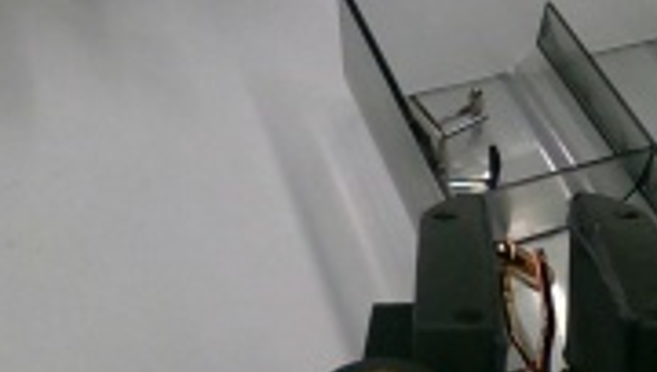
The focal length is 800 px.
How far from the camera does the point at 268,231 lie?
20.7 cm

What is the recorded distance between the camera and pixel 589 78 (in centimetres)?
20.6

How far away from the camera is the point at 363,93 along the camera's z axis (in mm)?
209

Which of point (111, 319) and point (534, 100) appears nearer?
point (111, 319)

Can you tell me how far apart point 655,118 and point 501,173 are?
5.2cm

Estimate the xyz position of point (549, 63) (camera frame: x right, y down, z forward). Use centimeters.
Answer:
(6.5, -3.6, 22.7)

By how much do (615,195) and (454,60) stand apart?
6.3cm

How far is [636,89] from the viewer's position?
0.758ft

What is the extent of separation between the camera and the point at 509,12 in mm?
219

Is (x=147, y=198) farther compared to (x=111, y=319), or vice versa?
(x=147, y=198)

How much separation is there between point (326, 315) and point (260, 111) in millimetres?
72

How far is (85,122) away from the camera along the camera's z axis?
236 millimetres

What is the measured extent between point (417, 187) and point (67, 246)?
0.090 meters

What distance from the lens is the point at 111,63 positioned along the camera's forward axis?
0.824 feet

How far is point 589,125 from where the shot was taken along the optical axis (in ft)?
0.730

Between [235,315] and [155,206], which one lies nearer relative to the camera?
[235,315]

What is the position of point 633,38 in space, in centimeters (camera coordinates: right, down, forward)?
(9.7, -4.7, 24.1)

